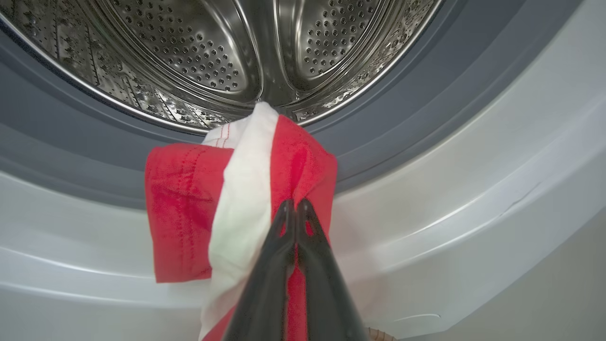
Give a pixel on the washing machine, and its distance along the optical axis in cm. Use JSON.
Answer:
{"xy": [473, 189], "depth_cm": 14.7}

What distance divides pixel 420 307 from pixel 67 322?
0.314 m

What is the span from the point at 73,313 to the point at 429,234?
272 mm

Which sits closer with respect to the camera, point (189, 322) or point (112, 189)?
point (112, 189)

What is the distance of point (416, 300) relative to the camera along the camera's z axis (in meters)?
0.225

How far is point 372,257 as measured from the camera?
0.178 metres

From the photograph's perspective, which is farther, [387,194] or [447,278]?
[447,278]

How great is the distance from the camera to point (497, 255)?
0.606 ft

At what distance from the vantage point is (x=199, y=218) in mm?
135

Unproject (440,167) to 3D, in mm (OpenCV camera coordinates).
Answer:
(82, -10, 138)

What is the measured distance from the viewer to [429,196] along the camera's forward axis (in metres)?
0.150

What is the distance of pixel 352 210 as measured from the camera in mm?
154

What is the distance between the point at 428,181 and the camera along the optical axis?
144 millimetres

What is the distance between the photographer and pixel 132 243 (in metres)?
0.152

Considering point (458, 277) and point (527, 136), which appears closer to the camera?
point (527, 136)

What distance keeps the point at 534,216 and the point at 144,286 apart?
11.41 inches

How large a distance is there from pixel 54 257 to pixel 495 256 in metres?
0.327

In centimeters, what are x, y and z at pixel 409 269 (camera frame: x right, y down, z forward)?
(8.1, 6.6, 17.7)

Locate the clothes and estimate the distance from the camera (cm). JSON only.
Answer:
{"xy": [184, 213], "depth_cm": 13.4}
